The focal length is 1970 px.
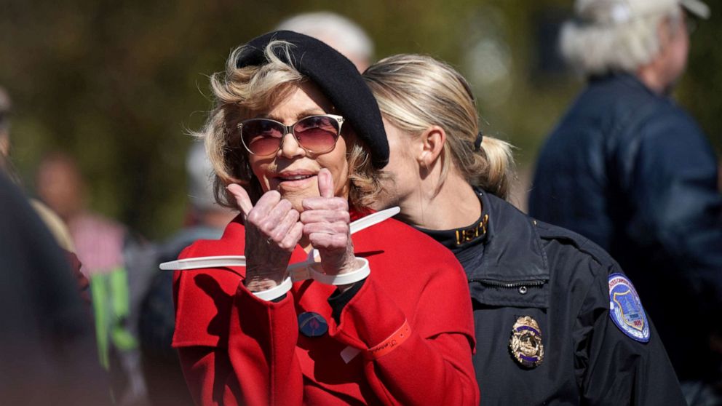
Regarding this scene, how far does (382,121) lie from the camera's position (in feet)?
16.0

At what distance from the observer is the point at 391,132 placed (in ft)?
17.8

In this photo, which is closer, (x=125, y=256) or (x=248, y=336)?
(x=248, y=336)

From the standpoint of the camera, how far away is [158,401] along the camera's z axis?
7.57 metres

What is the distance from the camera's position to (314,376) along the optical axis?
430 cm

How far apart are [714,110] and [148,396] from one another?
9790 mm

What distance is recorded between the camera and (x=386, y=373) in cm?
412

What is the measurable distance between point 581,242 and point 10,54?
1496 centimetres

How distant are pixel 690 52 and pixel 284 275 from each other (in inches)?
523

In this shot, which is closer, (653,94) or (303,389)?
(303,389)

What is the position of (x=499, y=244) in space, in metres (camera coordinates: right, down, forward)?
(0.37, 0.11, 5.24)

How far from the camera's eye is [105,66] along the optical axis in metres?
19.9

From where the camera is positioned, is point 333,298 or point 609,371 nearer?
point 333,298

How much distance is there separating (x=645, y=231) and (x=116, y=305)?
3.96 meters

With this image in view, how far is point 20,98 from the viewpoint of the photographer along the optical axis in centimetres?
1991

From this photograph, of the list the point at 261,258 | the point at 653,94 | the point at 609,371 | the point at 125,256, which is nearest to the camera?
the point at 261,258

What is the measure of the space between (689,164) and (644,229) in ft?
1.01

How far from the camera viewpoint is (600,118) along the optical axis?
7.65 m

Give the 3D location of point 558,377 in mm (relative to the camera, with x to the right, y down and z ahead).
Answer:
(493, 437, 4910)

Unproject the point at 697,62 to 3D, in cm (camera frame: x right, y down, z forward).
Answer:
(290, -121, 1697)

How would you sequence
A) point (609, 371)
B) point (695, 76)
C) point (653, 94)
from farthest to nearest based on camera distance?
point (695, 76)
point (653, 94)
point (609, 371)

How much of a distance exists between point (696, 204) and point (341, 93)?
297 cm

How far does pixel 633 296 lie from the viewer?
5.27 m
